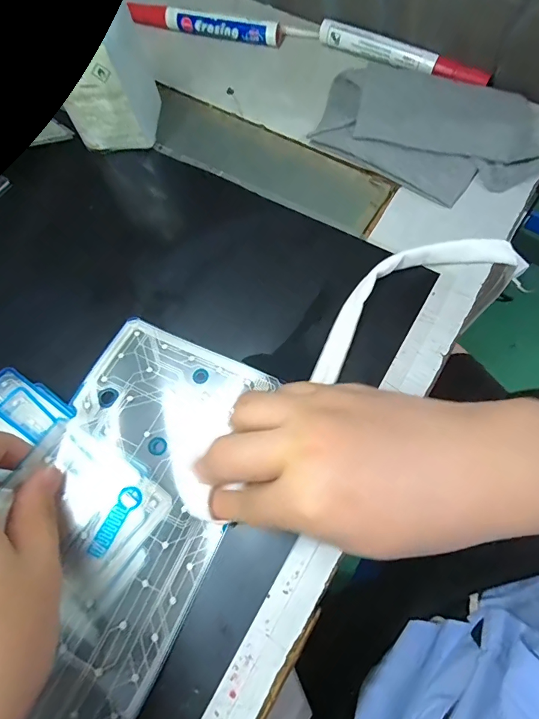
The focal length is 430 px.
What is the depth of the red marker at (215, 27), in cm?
35.6
